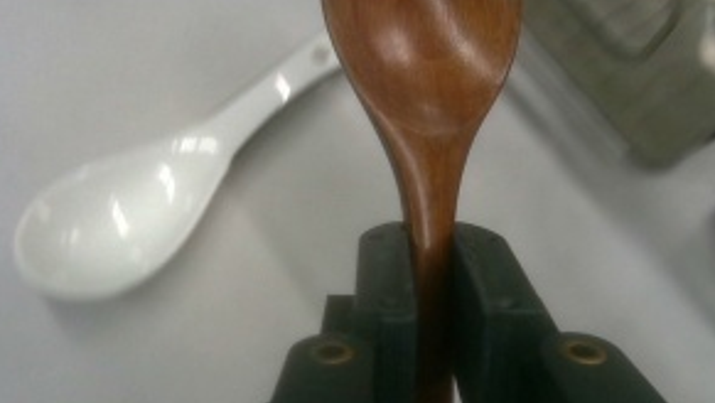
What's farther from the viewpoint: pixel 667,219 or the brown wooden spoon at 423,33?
pixel 667,219

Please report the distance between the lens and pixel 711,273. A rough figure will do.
~18 centimeters

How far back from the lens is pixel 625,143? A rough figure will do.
~19 centimeters

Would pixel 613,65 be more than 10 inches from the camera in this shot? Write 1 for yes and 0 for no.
0

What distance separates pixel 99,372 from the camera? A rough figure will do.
~17 centimeters

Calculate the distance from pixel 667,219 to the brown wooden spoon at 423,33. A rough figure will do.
~15 centimeters

